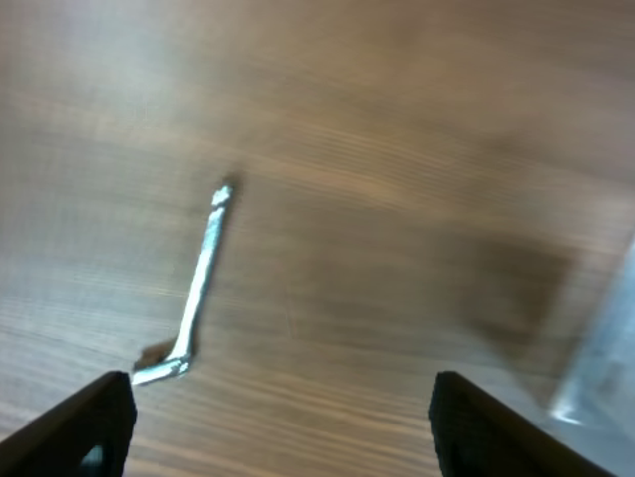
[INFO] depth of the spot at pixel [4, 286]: 24.6cm.
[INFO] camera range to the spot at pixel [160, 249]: 24.8cm.
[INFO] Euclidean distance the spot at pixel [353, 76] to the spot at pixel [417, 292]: 13.2cm.
